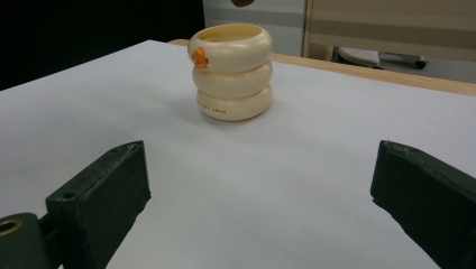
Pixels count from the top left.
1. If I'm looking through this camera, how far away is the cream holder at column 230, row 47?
25.7 cm.
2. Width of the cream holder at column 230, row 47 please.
9.6 cm.
